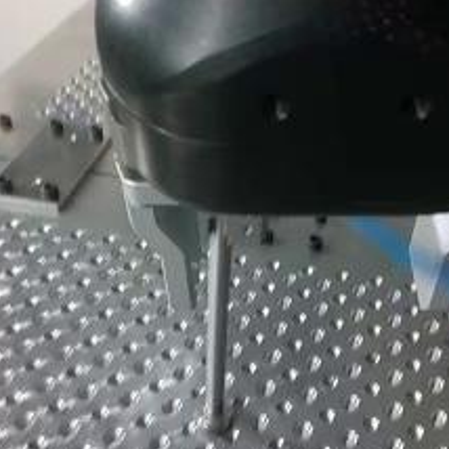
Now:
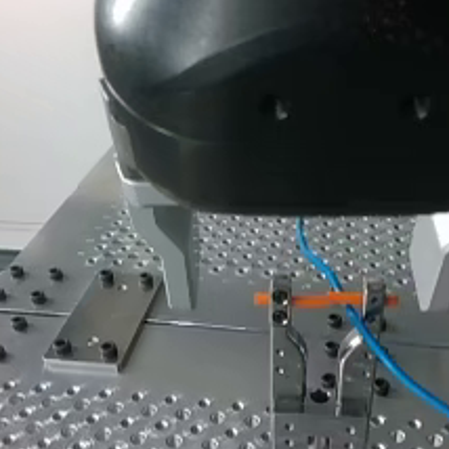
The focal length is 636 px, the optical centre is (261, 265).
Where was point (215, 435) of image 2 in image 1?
[147, 273]
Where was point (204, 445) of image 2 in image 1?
[135, 280]
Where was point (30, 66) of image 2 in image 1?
out of view
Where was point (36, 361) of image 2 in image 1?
out of view
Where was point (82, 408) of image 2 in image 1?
[19, 240]
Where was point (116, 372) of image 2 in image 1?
[56, 212]
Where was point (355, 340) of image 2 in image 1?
hidden
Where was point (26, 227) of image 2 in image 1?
out of view
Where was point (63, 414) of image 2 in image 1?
out of view
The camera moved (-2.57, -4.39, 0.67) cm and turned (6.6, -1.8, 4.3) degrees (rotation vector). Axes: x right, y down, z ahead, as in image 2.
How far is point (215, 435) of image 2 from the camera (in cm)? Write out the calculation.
Same point in image 1: (147, 273)
Lens distortion: small
Without the rotation = (147, 273) rotated by (-6.6, 1.8, -4.3) degrees = (170, 354)
Parallax in y = 354 − 435 = -81 px
Pixels from centre = 354 − 265 = 89 px
Depth = (focal length × move down − pixels from centre × move ahead) ÷ parallax = (636 × (-4.39) − 89 × 0.67) ÷ (-81) = (-2792.04 − 59.63) ÷ (-81) = -2851.67 ÷ (-81) = 35.2 cm
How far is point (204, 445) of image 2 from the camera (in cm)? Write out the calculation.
Same point in image 1: (135, 280)
Lens distortion: small
Without the rotation = (135, 280) rotated by (-6.6, 1.8, -4.3) degrees = (159, 362)
Parallax in y = 362 − 445 = -83 px
Pixels from centre = 362 − 265 = 97 px
Depth = (focal length × move down − pixels from centre × move ahead) ÷ parallax = (636 × (-4.39) − 97 × 0.67) ÷ (-83) = (-2792.04 − 64.99) ÷ (-83) = -2857.03 ÷ (-83) = 34.4 cm
